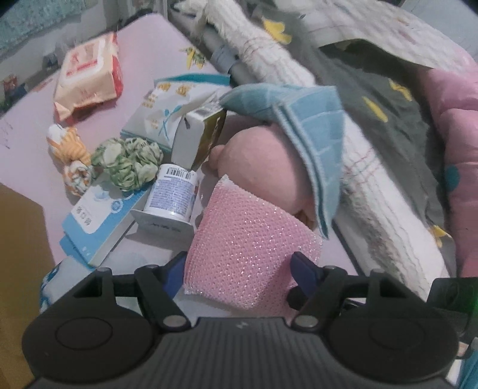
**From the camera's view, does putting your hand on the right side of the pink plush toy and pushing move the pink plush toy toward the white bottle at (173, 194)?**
yes

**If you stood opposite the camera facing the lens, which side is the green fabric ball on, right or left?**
right

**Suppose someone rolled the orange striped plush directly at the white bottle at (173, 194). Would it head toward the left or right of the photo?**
right

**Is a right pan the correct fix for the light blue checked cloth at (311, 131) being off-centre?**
yes

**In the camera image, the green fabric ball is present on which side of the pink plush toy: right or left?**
left

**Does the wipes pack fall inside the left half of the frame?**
yes

